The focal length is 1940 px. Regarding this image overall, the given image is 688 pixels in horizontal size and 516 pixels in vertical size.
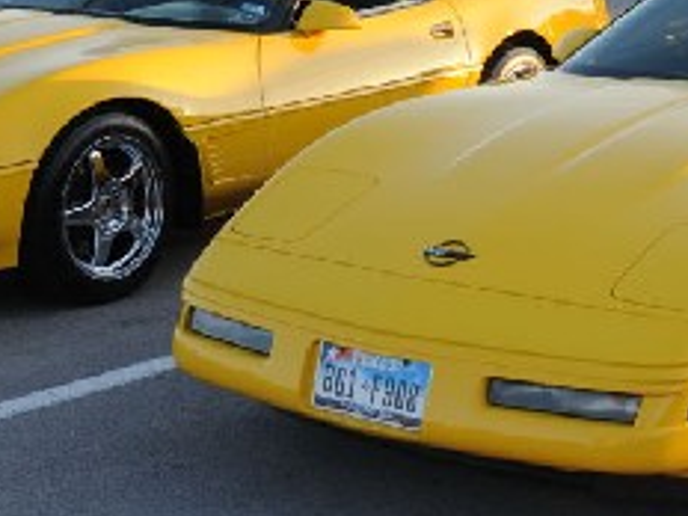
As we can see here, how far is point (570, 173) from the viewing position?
195 inches

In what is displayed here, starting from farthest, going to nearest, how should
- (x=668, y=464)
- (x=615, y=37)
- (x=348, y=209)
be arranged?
1. (x=615, y=37)
2. (x=348, y=209)
3. (x=668, y=464)

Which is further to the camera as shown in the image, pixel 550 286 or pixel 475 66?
pixel 475 66

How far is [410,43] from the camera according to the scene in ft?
26.2

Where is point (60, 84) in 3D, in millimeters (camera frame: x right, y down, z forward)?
(-955, -587, 6585)

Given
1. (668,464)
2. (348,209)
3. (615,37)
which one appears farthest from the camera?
(615,37)

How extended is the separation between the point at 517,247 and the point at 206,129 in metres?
2.58

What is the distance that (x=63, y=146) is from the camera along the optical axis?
6520 millimetres

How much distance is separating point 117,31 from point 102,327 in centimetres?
133

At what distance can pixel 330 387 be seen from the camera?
4.52 meters

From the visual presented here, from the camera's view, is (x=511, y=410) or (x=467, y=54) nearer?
(x=511, y=410)

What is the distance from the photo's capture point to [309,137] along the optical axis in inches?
291

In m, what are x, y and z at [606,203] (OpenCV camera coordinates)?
(0.65, -0.13, 4.76)

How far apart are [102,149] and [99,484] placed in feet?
6.49

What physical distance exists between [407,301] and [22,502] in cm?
111

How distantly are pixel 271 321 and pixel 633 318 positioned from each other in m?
0.89

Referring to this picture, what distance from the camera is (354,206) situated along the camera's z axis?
197 inches

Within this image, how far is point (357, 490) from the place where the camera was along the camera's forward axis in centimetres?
492

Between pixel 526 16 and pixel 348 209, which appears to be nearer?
pixel 348 209

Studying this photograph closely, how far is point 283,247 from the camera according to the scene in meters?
4.90

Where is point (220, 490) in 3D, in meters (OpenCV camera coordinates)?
(-0.31, 0.58, 4.94)

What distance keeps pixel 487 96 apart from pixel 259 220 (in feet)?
3.27

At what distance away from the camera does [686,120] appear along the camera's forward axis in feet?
17.3
